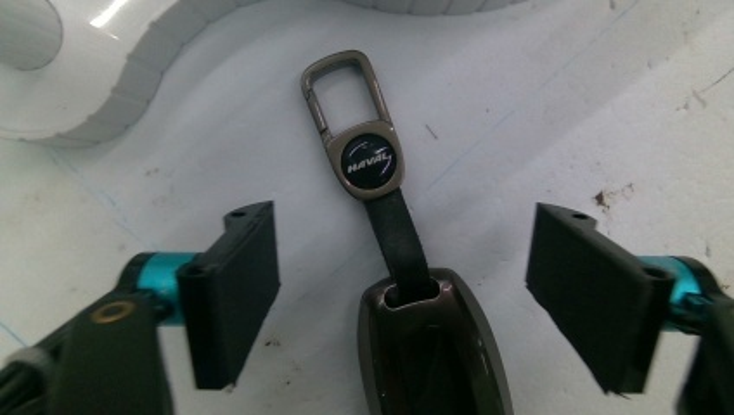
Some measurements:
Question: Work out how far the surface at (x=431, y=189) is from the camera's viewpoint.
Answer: 11.7 centimetres

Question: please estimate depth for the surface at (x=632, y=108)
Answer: 11.4 centimetres

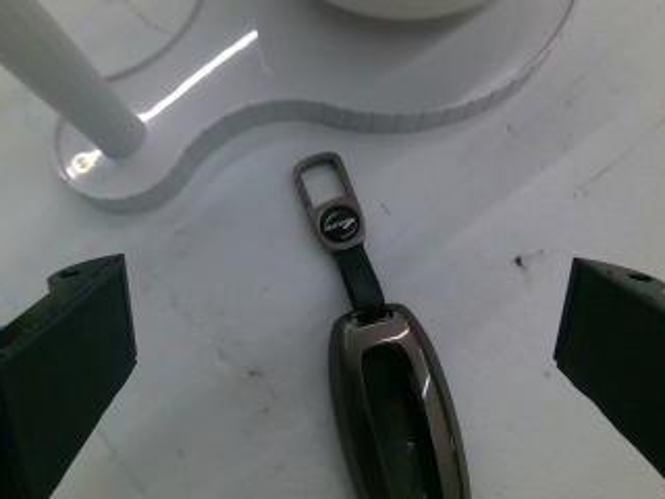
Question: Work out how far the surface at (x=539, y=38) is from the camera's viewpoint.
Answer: 19.4 centimetres

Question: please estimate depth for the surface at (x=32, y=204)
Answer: 18.6 centimetres

